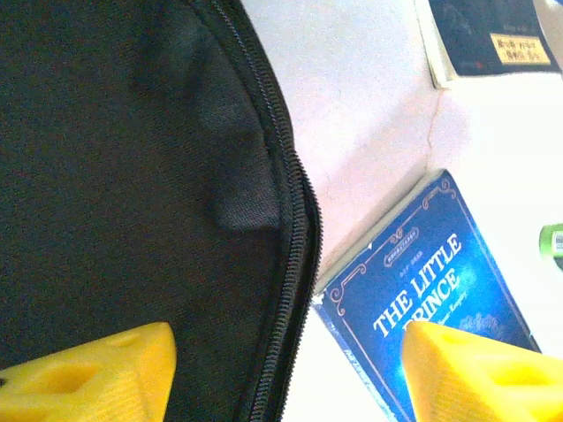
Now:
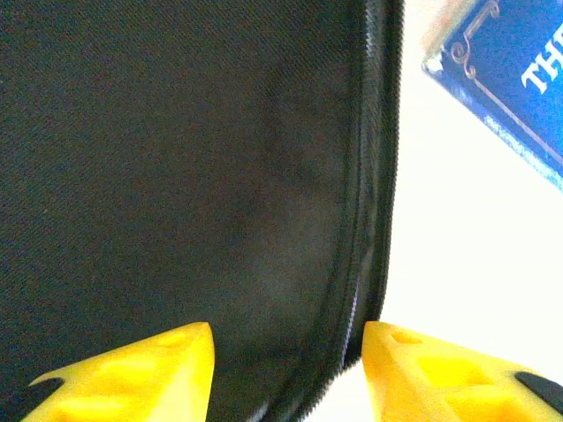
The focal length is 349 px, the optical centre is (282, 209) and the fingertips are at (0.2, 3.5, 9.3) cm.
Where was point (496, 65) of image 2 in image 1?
[358, 310]
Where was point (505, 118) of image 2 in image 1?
[359, 352]
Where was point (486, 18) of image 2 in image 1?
[358, 274]
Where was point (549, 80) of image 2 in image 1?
[390, 327]
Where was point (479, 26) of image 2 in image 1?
[352, 279]
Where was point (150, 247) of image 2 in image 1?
out of view
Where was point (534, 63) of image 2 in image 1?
[382, 314]
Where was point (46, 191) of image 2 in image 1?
out of view
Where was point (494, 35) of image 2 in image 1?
[360, 288]
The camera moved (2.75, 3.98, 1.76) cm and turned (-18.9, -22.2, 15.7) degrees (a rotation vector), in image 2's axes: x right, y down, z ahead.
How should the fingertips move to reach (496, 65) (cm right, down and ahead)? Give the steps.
Match in image 1: (358, 310)
Lens distortion: small
Without the rotation = (358, 310) rotated by (18.9, 22.2, -15.7) degrees = (529, 151)
Disparity in y = 151 - 65 = 86 px
Pixels from centre = 151 - 209 = -58 px
Depth = (focal length * move down - pixels from centre * move ahead) / disparity = (349 * 3.98 - (-58) * 1.76) / 86 = (1389.02 - (-102.08)) / 86 = 1491.1 / 86 = 17.3 cm
Right of the camera = (x - centre x) * depth / focal length = (496 - 282) * 17.3 / 349 = 10.6 cm
Down from the camera = (y - centre y) * depth / focal length = (65 - 209) * 17.3 / 349 = -7.1 cm
Offset = (right, down, depth) - fingertips = (10.6, -7.1, 17.3) - (0.2, 3.5, 9.3) = (10.4, -10.6, 8.0) cm
Between the fingers? no
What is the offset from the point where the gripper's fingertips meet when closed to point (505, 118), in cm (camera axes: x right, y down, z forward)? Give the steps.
Match in image 1: (359, 352)
Lens distortion: small
Without the rotation = (359, 352) rotated by (18.9, 22.2, -15.7) degrees = (537, 196)
Disparity in y = 196 - 118 = 78 px
Pixels from centre = 196 - 209 = -13 px
Depth = (focal length * move down - pixels from centre * move ahead) / disparity = (349 * 3.98 - (-13) * 1.76) / 78 = (1389.02 - (-22.88)) / 78 = 1411.9 / 78 = 18.1 cm
Right of the camera ~ 11.7 cm
Down from the camera ~ -4.8 cm
Offset = (right, down, depth) - fingertips = (11.7, -4.8, 18.1) - (0.2, 3.5, 9.3) = (11.5, -8.3, 8.8) cm
Between the fingers? no
